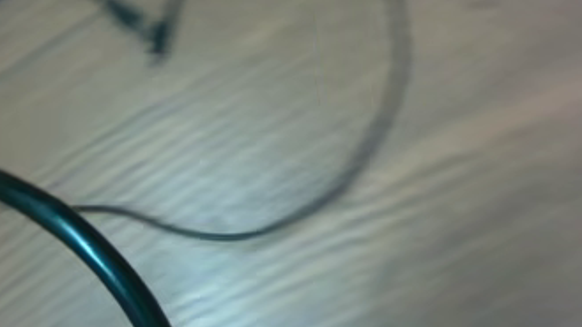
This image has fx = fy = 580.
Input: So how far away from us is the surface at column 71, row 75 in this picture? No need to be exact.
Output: approximately 39 cm
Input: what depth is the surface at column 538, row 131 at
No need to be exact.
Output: approximately 38 cm
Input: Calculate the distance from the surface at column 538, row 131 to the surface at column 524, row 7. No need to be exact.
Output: approximately 8 cm
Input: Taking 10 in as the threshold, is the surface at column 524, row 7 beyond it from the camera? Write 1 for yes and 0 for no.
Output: 1
